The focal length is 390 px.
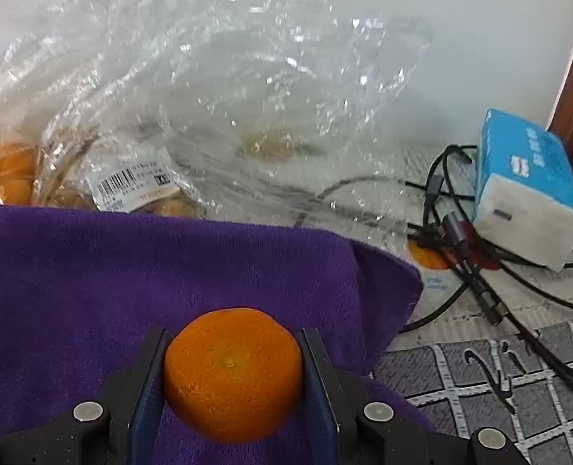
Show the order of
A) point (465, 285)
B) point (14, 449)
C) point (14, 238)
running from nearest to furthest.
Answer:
point (14, 449), point (14, 238), point (465, 285)

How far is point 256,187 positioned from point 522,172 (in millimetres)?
194

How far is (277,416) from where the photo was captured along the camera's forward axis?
93 mm

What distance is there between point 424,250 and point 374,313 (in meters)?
0.084

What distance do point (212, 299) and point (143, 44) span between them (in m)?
0.182

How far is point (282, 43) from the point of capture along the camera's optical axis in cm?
21.3

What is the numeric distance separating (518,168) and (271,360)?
0.245 meters

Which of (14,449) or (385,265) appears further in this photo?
(385,265)

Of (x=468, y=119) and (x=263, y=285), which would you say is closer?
(x=263, y=285)

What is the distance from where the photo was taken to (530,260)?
259mm

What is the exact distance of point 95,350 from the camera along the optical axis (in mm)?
172

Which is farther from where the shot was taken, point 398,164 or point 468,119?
point 468,119

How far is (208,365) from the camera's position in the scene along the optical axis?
0.303 feet

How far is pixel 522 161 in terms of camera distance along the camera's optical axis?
256 millimetres

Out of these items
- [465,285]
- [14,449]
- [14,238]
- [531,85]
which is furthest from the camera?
[531,85]

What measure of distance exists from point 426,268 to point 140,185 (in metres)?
0.192

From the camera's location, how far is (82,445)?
59mm

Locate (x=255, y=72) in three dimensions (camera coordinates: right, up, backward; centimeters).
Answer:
(-1.8, 10.4, -23.7)

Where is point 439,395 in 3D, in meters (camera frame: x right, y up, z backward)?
(0.081, -0.082, -0.175)

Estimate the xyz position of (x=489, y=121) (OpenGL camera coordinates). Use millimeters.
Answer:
(195, 104, -321)

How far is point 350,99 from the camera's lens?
10.00 inches

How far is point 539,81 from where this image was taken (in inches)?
13.51

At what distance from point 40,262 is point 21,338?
0.051m
